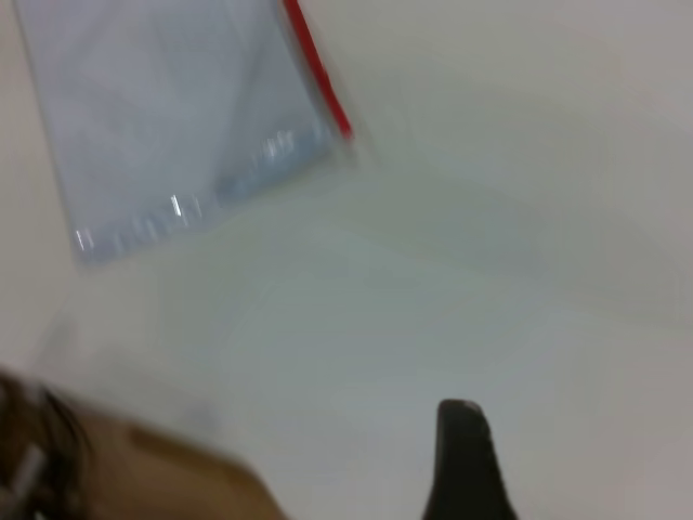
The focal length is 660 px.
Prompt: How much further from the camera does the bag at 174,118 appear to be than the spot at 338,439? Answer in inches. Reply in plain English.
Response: The additional distance from the camera to the bag at 174,118, beyond the spot at 338,439, is 4.1 inches.

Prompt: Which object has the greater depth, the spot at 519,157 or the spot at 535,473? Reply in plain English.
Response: Of the spot at 519,157 and the spot at 535,473, the one farther from the camera is the spot at 519,157.

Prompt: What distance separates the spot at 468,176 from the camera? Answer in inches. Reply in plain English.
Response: The spot at 468,176 lies at roughly 19.8 inches from the camera.

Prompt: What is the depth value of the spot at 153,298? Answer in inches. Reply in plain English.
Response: The z-distance from the camera to the spot at 153,298 is 19.6 inches.

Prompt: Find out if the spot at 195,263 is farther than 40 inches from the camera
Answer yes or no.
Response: no

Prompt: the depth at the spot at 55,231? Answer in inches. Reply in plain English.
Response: The distance from the camera to the spot at 55,231 is 20.8 inches.

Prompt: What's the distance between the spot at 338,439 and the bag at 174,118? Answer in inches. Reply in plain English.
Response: The straight-line distance between the spot at 338,439 and the bag at 174,118 is 11.6 inches.

